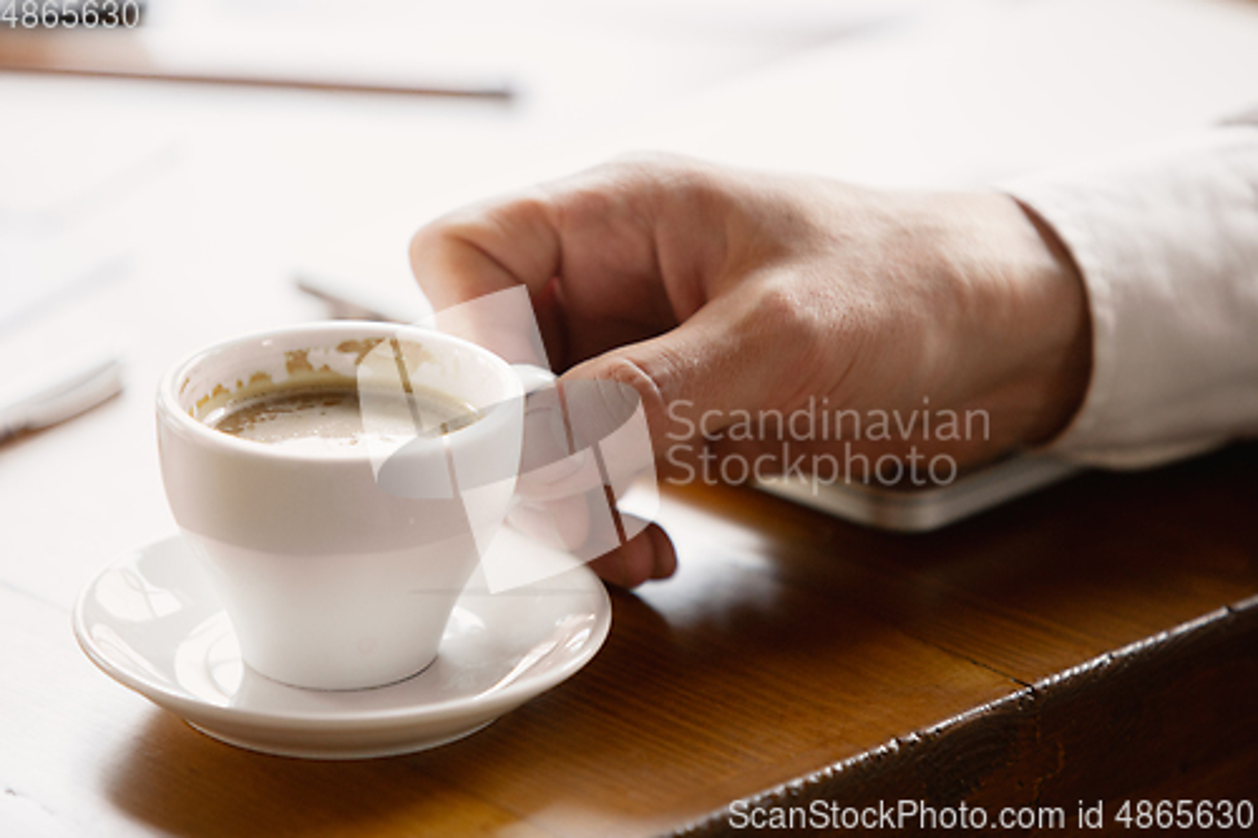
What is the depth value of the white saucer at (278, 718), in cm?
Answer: Close to 39.3 cm.
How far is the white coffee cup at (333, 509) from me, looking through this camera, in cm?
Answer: Around 39.9 cm.
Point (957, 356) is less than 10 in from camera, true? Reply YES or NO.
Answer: NO
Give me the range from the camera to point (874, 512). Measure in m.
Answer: 0.515 m, roughly.
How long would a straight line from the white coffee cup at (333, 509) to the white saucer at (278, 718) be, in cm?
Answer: Roughly 4.3 cm.
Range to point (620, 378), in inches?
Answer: Somewhere near 17.5 in.
